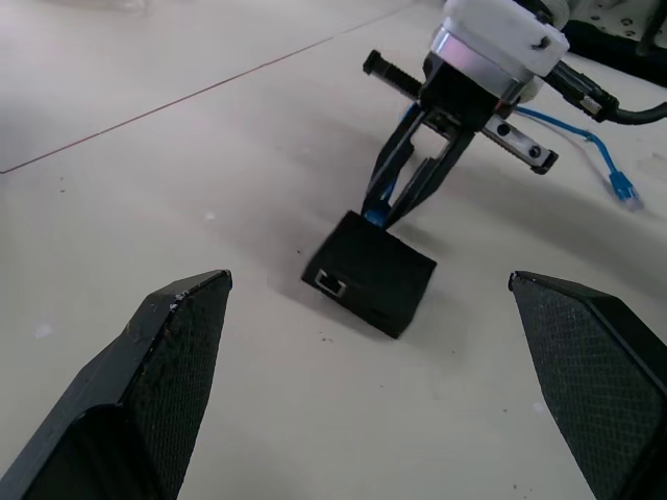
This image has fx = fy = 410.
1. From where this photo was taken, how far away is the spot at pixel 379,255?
Approximately 21.0 cm.
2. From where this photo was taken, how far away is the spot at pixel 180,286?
Approximately 8.5 cm.
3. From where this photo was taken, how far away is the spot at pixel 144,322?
Approximately 7.0 cm.
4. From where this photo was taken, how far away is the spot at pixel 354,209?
Approximately 25.3 cm.
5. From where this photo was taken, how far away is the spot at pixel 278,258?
Approximately 21.6 cm.
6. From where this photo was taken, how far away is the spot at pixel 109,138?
Approximately 26.3 cm.
